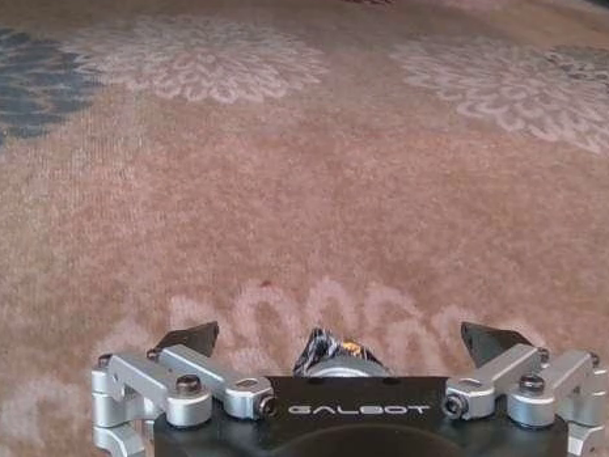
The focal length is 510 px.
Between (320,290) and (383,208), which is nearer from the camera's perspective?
(320,290)

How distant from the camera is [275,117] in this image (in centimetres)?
54.4

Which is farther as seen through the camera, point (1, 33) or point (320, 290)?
point (1, 33)

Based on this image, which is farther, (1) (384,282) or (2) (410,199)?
(2) (410,199)

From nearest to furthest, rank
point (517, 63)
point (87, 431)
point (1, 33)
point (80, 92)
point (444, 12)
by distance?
point (87, 431)
point (80, 92)
point (1, 33)
point (517, 63)
point (444, 12)

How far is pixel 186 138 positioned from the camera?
0.481m

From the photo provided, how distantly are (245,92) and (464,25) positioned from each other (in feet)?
1.982

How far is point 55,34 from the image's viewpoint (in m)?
0.653

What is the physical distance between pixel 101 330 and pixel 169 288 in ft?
0.160

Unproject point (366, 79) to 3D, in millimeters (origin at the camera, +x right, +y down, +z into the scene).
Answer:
(82, -199, 674)

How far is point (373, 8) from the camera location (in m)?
0.991

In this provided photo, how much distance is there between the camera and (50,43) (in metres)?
0.626

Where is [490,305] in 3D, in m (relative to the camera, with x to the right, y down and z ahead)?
(0.129, 0.054, 0.354)

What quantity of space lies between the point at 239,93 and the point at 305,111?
8.0 centimetres

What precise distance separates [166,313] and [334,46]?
575mm

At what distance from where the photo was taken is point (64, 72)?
0.565 metres

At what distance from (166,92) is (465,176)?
1.074 ft

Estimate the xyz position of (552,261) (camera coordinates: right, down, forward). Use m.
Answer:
(0.198, 0.026, 0.405)

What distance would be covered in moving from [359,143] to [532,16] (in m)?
0.886

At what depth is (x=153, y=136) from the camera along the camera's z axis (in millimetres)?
476

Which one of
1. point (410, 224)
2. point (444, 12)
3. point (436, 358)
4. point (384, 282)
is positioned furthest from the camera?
point (444, 12)

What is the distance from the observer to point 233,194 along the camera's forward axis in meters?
0.420

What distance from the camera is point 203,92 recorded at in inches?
22.38
